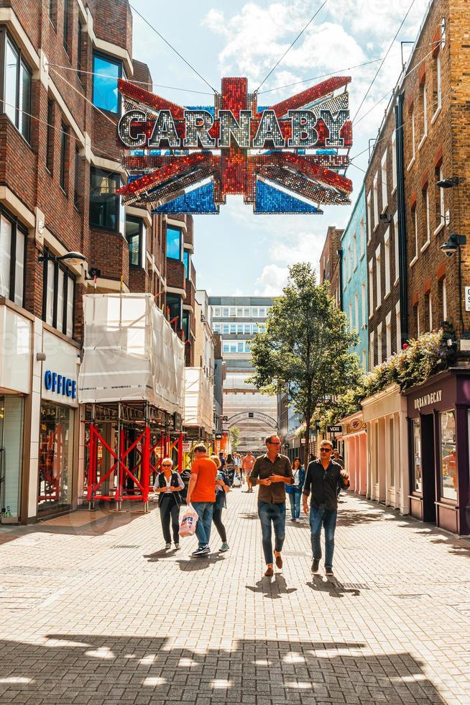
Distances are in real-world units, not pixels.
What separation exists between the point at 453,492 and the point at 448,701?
11.3m

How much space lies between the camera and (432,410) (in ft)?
57.9

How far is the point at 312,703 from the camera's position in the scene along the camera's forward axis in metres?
5.21

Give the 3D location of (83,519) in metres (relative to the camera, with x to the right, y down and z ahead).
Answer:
(-3.57, 3.92, 18.70)

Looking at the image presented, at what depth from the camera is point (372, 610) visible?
328 inches

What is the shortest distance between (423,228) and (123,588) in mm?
14706

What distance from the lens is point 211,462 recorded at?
12.1 metres

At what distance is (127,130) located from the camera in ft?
33.6

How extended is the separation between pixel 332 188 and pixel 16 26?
8.87 m

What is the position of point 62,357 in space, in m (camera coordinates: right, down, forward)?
(-4.30, 0.13, 19.81)

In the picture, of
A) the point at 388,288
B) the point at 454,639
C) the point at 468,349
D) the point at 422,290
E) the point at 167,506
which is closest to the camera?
the point at 454,639

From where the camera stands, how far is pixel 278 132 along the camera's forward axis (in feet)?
33.0

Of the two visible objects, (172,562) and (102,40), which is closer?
(172,562)

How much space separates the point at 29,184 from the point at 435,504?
11.4 metres

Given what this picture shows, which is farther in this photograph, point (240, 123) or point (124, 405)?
point (124, 405)

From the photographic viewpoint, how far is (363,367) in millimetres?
36625

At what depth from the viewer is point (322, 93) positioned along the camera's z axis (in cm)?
1045

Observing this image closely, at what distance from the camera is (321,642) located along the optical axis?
685 cm

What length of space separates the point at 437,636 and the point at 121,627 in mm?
2868

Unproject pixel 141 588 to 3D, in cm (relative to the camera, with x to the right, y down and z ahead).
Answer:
(-112, 281, 946)

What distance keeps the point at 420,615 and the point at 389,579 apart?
97.0 inches

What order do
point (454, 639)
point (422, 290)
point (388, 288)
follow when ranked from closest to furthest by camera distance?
point (454, 639), point (422, 290), point (388, 288)

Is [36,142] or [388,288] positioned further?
[388,288]
